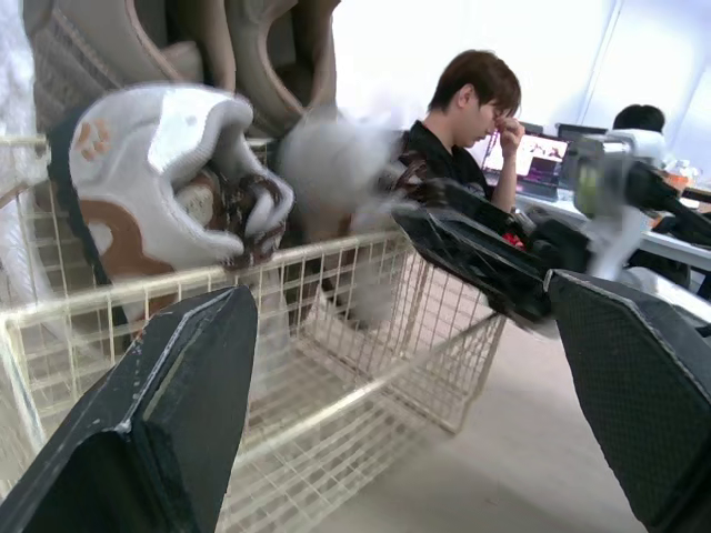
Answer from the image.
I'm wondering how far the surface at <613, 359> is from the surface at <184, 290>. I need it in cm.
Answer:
Approximately 14.6 centimeters
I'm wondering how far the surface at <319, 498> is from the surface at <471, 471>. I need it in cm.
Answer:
Approximately 9.8 centimeters
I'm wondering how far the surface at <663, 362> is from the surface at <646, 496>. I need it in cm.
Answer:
Approximately 2.1 centimeters
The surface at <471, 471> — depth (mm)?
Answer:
Approximately 272 millimeters
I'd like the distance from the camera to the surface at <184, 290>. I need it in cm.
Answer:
Approximately 16.9 centimeters
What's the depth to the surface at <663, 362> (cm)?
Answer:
Approximately 6.3 centimeters
